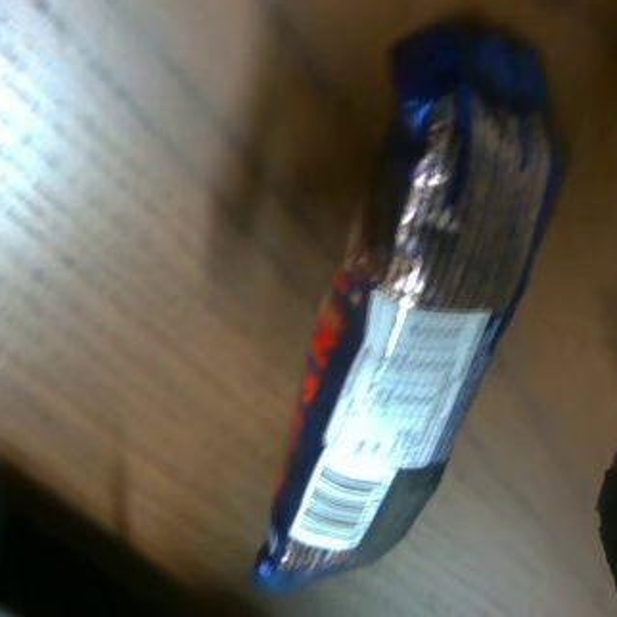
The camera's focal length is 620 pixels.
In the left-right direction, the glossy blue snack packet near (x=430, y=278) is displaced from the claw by 2.5cm right.
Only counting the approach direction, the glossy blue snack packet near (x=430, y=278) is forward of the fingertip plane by 3.2cm.
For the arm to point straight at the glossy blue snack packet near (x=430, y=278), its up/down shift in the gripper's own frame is 2.2cm up.
